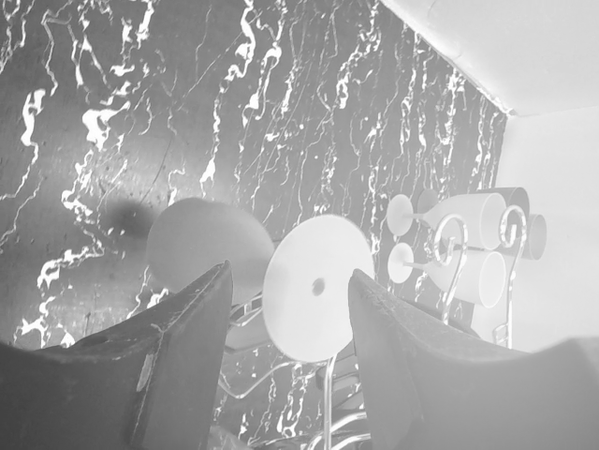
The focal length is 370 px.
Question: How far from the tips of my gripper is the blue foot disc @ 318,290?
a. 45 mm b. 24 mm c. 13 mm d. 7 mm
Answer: a.

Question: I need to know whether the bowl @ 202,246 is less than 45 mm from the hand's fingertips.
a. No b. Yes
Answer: a.

